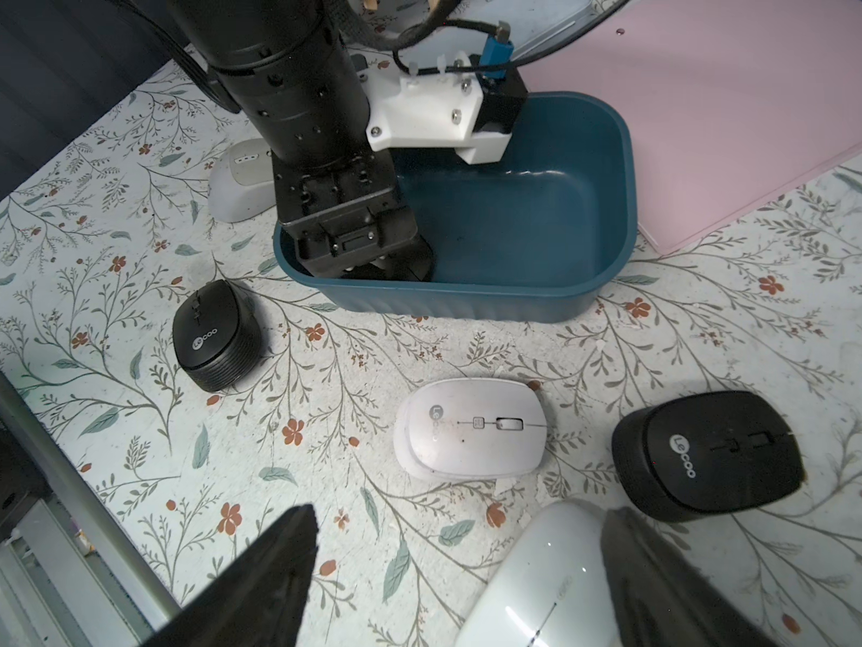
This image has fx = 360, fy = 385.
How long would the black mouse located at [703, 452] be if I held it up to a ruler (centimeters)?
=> Around 9.8 cm
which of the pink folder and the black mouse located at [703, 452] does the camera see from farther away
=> The pink folder
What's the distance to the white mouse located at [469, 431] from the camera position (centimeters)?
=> Around 22.0 cm
